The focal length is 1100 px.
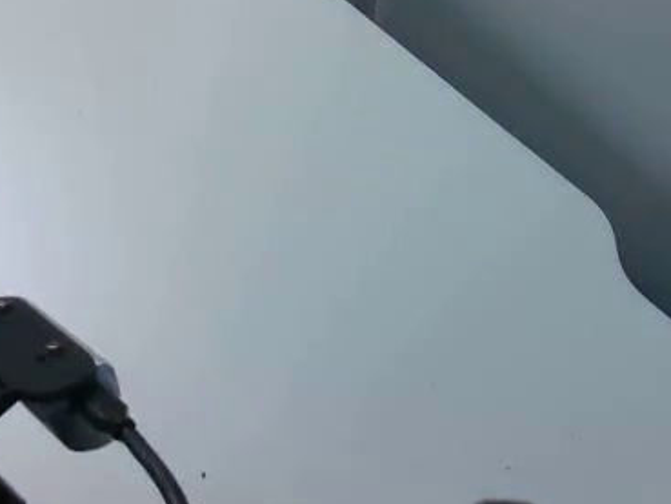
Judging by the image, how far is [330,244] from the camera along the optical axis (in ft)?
2.07

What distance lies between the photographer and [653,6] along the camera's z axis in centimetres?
58.7

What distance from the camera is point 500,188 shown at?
0.67 m

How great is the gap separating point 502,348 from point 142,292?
0.647 ft

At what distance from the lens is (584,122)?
2.237ft

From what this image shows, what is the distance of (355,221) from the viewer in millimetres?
644

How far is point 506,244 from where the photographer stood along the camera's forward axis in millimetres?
640

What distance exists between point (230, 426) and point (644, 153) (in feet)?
0.96

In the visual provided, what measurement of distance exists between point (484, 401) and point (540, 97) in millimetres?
226

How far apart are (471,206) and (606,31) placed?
125mm

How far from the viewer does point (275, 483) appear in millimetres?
544

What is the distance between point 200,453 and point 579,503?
0.19 metres

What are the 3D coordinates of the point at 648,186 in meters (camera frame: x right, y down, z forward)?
(0.189, -0.040, 0.663)

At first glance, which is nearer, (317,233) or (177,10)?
(317,233)

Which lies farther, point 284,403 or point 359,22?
point 359,22

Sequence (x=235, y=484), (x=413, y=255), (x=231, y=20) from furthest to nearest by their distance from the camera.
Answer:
(x=231, y=20)
(x=413, y=255)
(x=235, y=484)

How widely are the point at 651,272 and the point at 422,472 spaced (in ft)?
0.78

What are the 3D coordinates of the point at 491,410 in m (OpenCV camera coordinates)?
(0.082, 0.083, 0.575)

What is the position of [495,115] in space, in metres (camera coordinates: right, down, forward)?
(0.109, -0.093, 0.754)

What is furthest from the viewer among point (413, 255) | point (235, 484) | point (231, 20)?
point (231, 20)

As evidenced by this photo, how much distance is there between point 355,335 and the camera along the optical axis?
59.7 cm

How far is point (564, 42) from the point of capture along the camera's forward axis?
661 millimetres

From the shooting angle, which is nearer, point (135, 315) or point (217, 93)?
point (135, 315)
